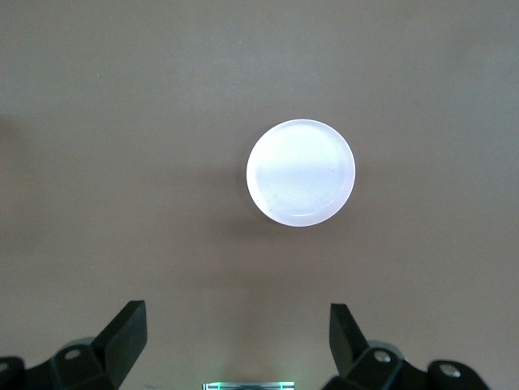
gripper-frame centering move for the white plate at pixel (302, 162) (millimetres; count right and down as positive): (85, -73)
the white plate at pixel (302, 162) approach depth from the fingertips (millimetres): 390
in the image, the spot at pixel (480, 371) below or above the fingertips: below
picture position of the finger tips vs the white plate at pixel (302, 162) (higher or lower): lower
